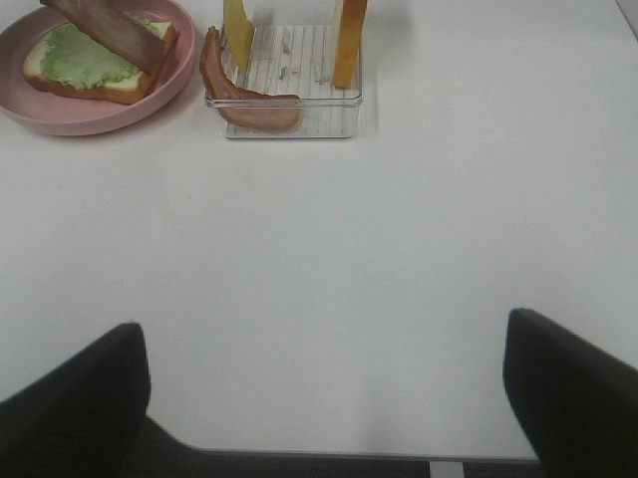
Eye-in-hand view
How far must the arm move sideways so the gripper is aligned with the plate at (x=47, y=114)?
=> Left 9.5 inches
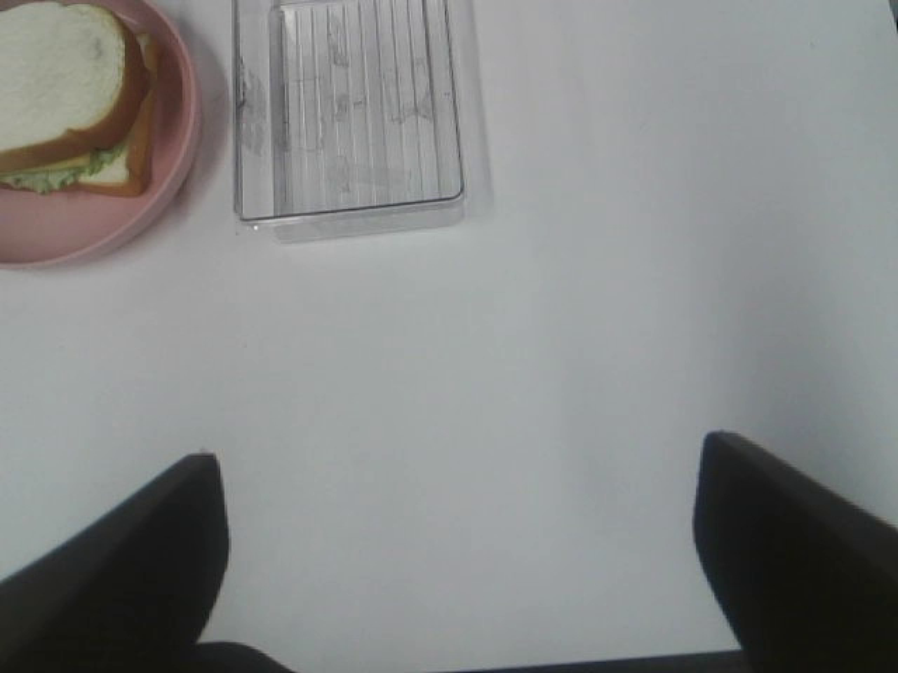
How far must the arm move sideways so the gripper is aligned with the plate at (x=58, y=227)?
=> Left 9.1 inches
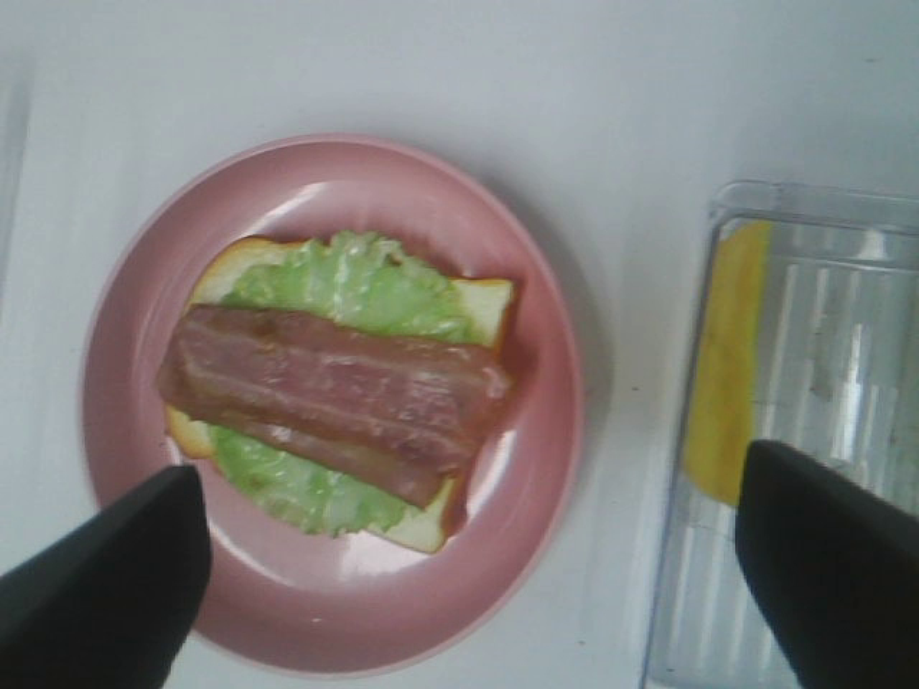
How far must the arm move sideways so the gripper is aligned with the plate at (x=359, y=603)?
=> Left 1.5 inches
